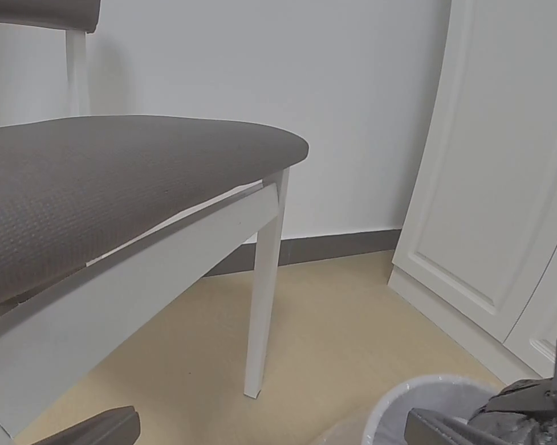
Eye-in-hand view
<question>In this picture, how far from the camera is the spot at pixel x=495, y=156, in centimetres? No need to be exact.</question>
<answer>58</answer>
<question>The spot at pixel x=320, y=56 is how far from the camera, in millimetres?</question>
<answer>740</answer>
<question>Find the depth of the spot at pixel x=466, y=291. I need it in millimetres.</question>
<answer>647</answer>
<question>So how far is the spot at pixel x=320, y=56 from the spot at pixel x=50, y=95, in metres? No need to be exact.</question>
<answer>0.64</answer>
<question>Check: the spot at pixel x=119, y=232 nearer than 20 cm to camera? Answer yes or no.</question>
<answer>yes</answer>
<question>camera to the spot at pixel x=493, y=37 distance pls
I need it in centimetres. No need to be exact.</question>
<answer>54</answer>
